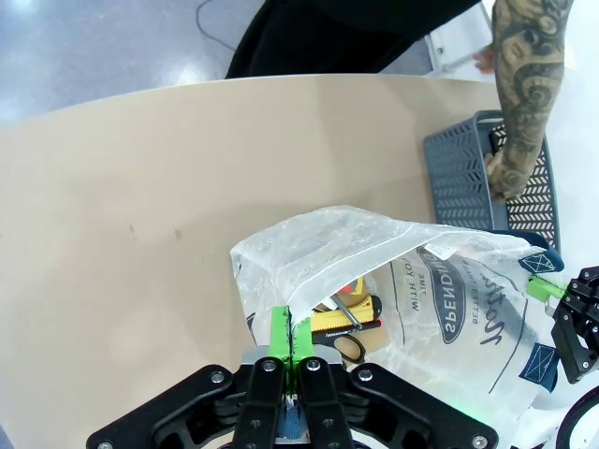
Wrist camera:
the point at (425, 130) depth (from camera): 21.3 in.
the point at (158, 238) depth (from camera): 15.5 in.
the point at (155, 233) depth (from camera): 15.4 in.
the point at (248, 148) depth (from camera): 17.0 in.
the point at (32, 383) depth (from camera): 12.6 in.
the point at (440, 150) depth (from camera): 17.7 in.
